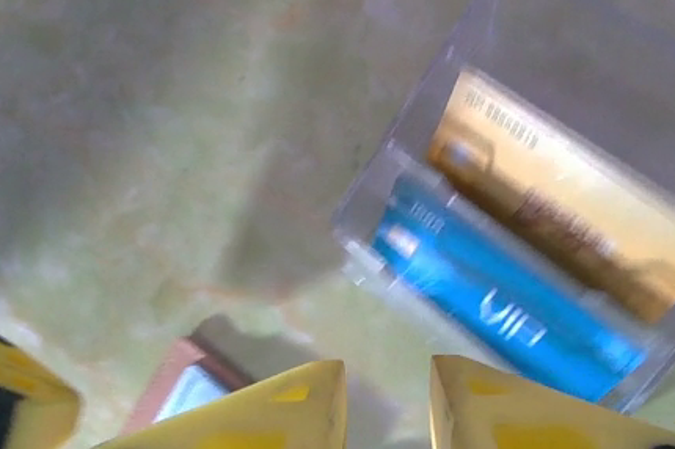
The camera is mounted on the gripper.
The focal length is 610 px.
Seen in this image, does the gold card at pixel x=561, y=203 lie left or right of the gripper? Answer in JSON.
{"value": "right"}
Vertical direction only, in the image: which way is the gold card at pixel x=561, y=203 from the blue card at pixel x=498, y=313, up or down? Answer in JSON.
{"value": "up"}
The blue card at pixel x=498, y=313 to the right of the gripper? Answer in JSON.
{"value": true}
